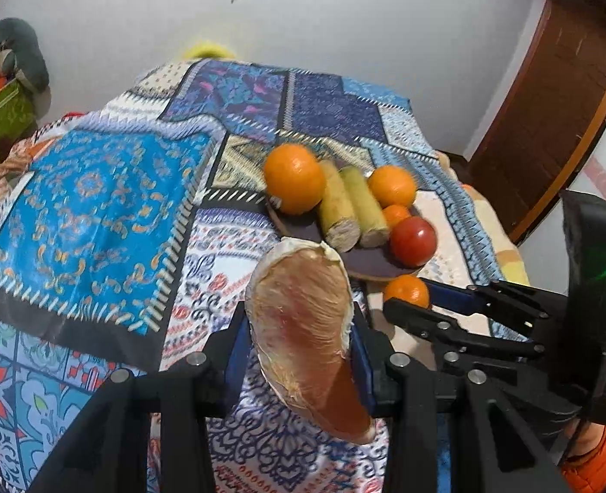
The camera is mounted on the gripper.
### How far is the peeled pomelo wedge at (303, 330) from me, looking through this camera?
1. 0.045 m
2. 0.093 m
2

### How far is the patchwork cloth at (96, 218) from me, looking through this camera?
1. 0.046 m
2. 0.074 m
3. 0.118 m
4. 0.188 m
4

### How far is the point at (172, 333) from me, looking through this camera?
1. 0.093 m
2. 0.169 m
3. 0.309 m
2

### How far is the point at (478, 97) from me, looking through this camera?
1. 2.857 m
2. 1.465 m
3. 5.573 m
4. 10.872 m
2

